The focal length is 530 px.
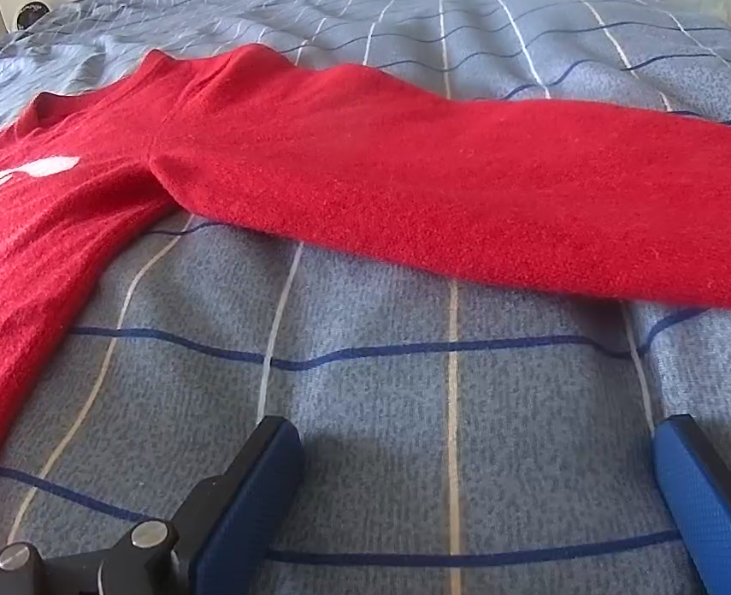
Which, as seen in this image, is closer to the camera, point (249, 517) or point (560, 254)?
point (249, 517)

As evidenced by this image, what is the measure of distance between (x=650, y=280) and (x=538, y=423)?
0.149 feet

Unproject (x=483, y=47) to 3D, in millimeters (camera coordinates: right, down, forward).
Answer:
(63, -145, 275)

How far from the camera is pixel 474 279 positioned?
0.130 metres

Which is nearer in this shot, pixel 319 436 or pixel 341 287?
pixel 319 436

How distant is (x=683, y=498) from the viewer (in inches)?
2.88

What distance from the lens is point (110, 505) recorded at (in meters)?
0.096

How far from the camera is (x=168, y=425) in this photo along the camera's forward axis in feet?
0.364

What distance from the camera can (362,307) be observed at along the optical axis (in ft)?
0.426

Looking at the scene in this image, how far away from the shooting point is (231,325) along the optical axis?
132 mm

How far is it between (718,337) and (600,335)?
2.8cm

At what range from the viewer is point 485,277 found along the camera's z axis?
0.419ft

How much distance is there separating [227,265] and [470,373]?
0.266 feet

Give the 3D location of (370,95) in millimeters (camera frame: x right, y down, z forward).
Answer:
(0, -94, 236)

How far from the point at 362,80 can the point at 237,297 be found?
0.152 metres

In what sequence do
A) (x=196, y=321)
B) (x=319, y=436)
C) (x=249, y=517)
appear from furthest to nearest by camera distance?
(x=196, y=321), (x=319, y=436), (x=249, y=517)

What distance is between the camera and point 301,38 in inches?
13.69

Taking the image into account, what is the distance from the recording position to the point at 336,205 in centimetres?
15.3

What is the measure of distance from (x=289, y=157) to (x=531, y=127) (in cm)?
9.0

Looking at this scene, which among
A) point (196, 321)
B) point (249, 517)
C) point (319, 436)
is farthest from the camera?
point (196, 321)

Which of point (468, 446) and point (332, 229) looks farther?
point (332, 229)

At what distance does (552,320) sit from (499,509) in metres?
0.049

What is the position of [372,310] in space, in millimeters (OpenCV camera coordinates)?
(2, 3, 128)
